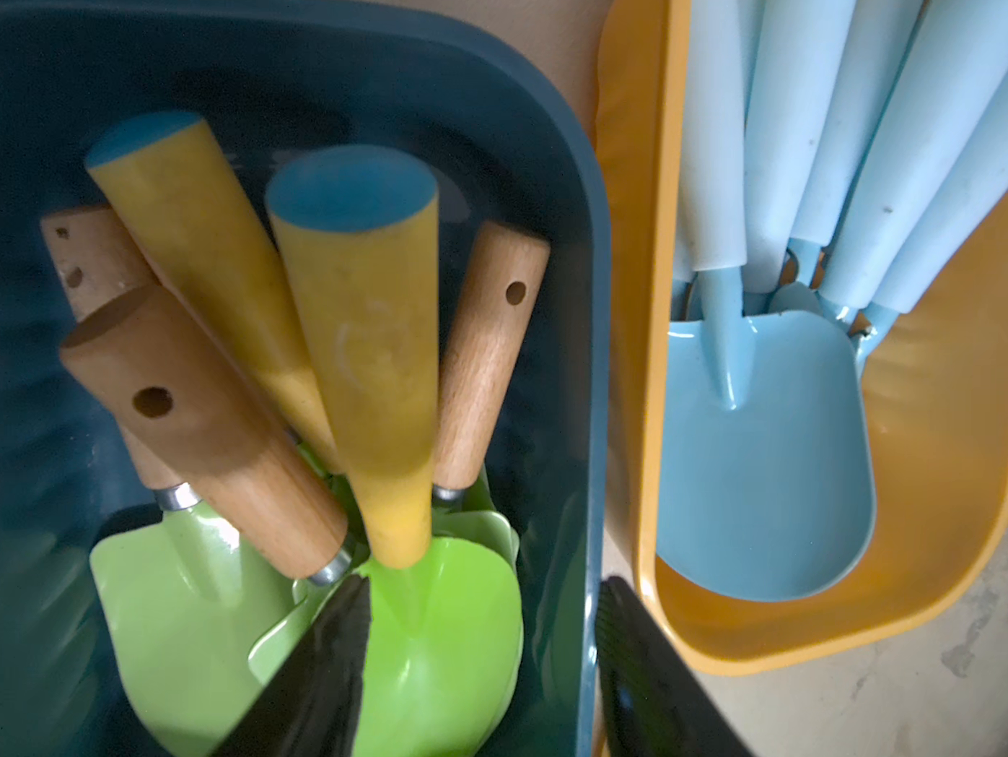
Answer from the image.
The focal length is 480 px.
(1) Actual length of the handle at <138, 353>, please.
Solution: Around 0.082 m, longest side.
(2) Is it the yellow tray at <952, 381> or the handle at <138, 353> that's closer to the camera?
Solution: The handle is nearer.
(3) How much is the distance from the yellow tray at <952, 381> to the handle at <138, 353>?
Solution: ~0.276 m
